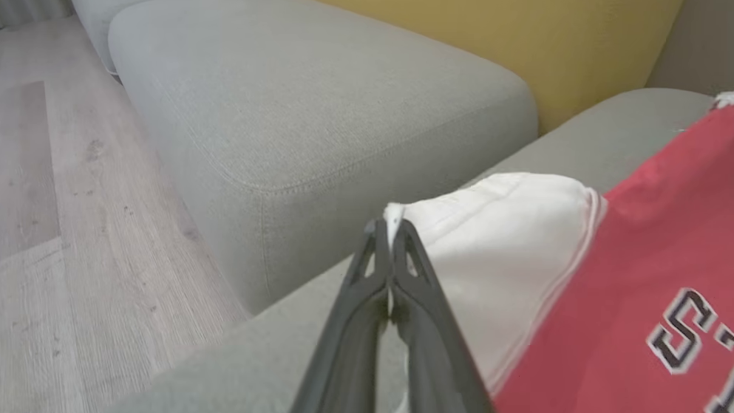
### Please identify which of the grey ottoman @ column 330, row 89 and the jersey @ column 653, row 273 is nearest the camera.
the jersey

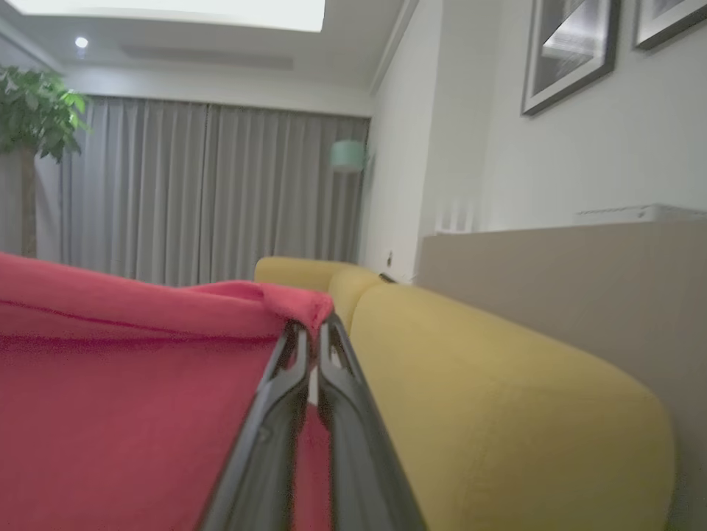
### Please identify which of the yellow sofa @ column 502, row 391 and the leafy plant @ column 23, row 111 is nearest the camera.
the yellow sofa

